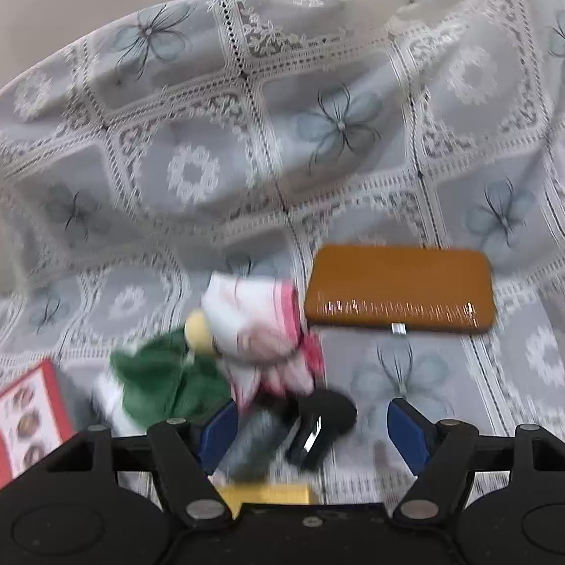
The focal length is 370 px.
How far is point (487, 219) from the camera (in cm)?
25.8
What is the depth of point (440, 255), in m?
0.27
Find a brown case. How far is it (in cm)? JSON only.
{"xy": [377, 286], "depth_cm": 26.9}
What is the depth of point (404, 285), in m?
0.26
